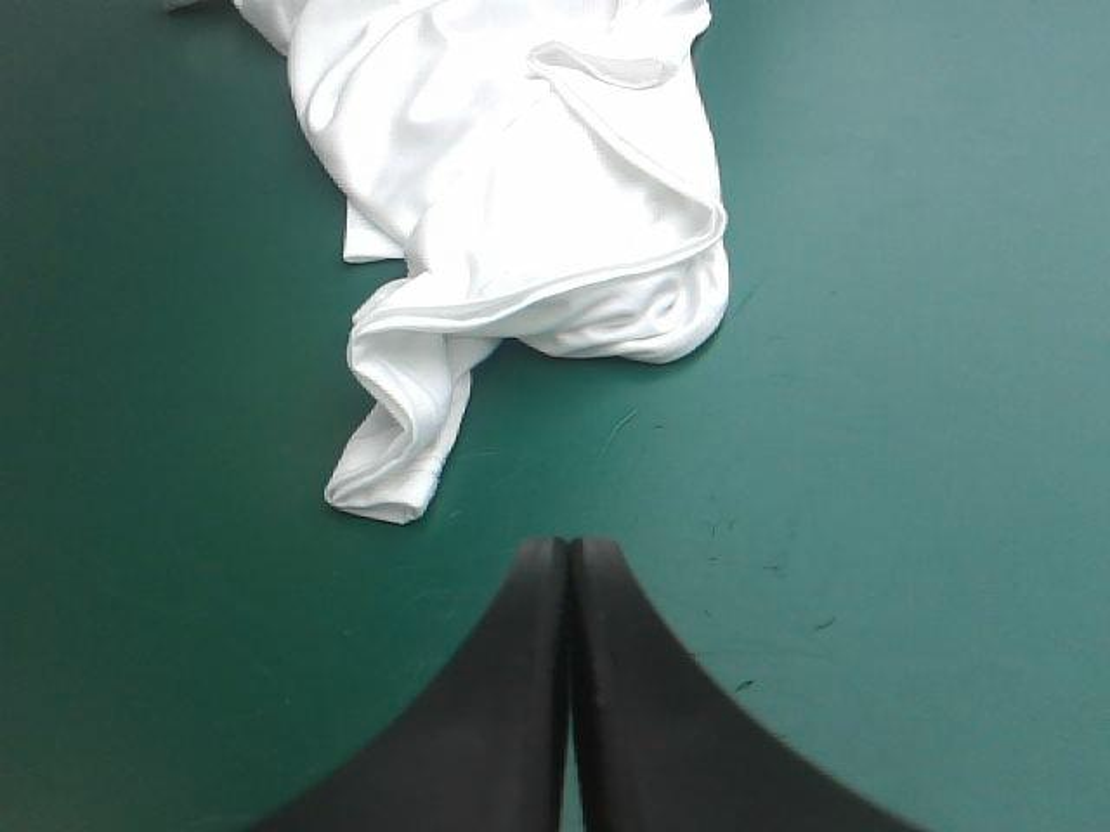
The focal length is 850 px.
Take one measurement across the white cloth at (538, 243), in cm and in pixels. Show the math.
Physical size: about 17.2 cm
Edges: (346, 259), (723, 228)
Apparent size = sqrt((723 - 346)^2 + (259 - 228)^2) = 378 px
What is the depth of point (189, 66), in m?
0.532
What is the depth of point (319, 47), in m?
0.516
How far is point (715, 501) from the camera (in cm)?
30.2
